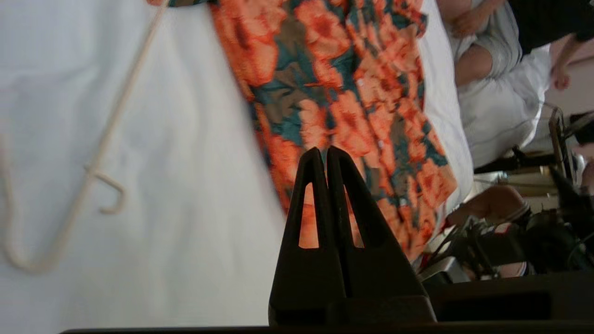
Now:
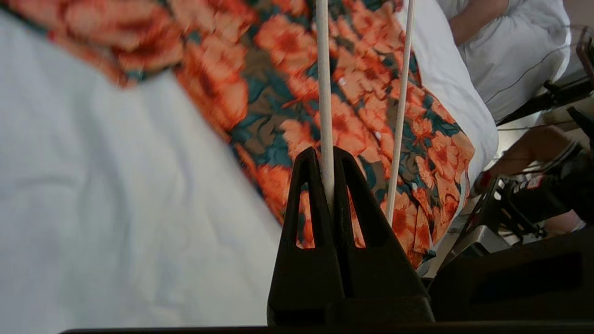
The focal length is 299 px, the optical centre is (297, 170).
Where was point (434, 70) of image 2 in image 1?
[436, 101]
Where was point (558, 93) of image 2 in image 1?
[523, 159]
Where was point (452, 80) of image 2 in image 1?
[448, 116]
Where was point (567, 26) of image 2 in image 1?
[541, 102]
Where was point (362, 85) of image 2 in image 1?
[376, 92]
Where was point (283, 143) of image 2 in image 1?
[298, 120]
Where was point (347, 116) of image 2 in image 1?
[358, 116]
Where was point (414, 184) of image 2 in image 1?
[402, 200]
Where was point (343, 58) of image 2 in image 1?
[366, 61]
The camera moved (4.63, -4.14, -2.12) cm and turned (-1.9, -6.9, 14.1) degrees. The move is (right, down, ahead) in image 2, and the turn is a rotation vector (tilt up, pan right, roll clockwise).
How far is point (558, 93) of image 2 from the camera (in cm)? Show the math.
In image 1: (523, 159)
Lens distortion: small
Without the rotation = (523, 159) rotated by (1.9, 6.9, -14.1) degrees = (574, 82)
Disparity in x = 574 - 558 = 16 px
Pixels from centre = 574 - 297 = 277 px
Depth = (focal length · move right - pixels from centre · move ahead) / disparity = (299 · 4.63 - 277 · (-2.12)) / 16 = (1384.37 - (-587.24)) / 16 = 1971.61 / 16 = 123.2 cm
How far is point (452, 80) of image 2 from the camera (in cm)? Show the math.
In image 1: (448, 116)
Lens distortion: small
Without the rotation = (448, 116) rotated by (1.9, 6.9, -14.1) degrees = (477, 59)
Disparity in x = 477 - 452 = 25 px
Pixels from centre = 477 - 297 = 180 px
Depth = (focal length · move right - pixels from centre · move ahead) / disparity = (299 · 4.63 - 180 · (-2.12)) / 25 = (1384.37 - (-381.6)) / 25 = 1765.97 / 25 = 70.6 cm
